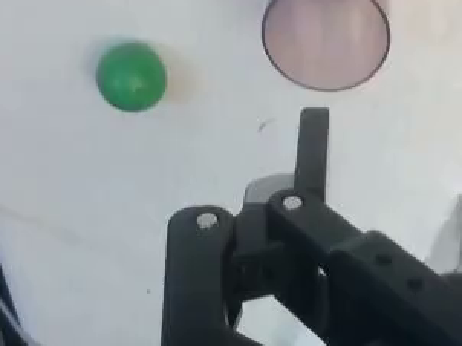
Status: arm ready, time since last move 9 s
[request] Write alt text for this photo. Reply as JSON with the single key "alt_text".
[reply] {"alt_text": "A dark gripper over a white surface with a green ball and a translucent pinkish-brown cup"}
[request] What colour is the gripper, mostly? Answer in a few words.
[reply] Black or dark grey
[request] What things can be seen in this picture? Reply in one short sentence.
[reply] A green ball, a translucent pinkish-brown cup and part of a dark gripper can be seen on or above a white surface.
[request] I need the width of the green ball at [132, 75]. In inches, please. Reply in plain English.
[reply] Looks like 1.7 in.
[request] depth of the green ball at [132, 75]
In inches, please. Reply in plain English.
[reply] Approximately 23.5 in.
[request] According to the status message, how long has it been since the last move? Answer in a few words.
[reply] 9 s
